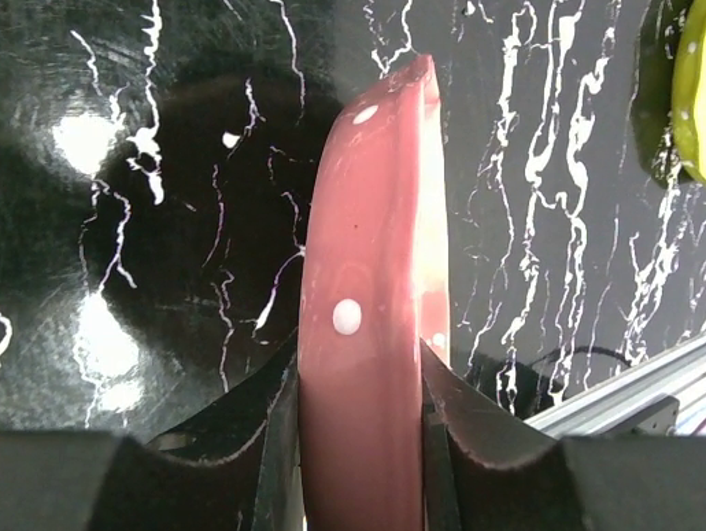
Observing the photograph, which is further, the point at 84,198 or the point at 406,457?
the point at 84,198

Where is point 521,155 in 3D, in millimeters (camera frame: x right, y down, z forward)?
(96, -62, 302)

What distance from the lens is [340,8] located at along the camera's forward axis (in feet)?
0.710

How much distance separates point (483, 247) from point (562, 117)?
95 mm

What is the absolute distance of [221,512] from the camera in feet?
0.223

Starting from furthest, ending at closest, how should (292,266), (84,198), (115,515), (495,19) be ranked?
(495,19) → (292,266) → (84,198) → (115,515)

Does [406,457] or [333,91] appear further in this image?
[333,91]

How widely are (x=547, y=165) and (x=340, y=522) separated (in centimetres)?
26.6

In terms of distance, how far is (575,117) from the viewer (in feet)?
1.057

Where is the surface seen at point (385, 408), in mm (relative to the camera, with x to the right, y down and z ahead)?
(7, 28, 105)

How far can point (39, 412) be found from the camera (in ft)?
0.616

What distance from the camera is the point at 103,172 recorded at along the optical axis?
18.1 centimetres

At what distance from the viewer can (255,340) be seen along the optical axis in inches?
9.11

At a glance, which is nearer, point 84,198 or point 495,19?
point 84,198

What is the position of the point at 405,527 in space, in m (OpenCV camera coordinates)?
(0.010, 0.051, 0.103)

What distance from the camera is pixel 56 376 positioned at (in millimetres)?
188

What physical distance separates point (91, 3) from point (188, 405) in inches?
5.86

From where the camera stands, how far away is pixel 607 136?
0.348 meters

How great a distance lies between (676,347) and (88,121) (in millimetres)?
532

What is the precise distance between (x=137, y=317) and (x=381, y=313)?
128 millimetres

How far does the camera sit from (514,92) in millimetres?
286

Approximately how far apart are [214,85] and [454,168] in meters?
0.130

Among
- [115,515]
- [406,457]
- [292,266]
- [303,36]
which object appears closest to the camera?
[115,515]
